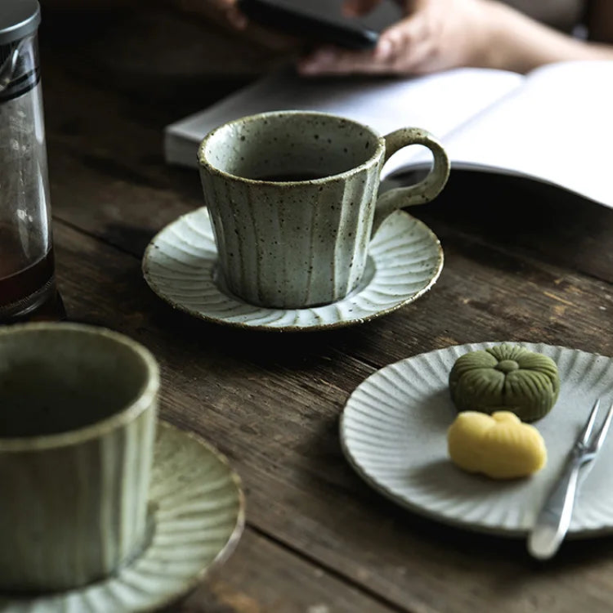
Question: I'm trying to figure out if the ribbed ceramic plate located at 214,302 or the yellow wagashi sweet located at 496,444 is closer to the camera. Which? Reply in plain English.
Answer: I'd say the yellow wagashi sweet.

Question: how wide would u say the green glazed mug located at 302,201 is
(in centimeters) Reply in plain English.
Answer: 9.4 centimetres

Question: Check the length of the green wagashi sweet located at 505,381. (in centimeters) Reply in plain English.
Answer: About 4.7 centimetres, I think.

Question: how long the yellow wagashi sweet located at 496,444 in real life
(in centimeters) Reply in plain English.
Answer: Estimated 4.1 centimetres.

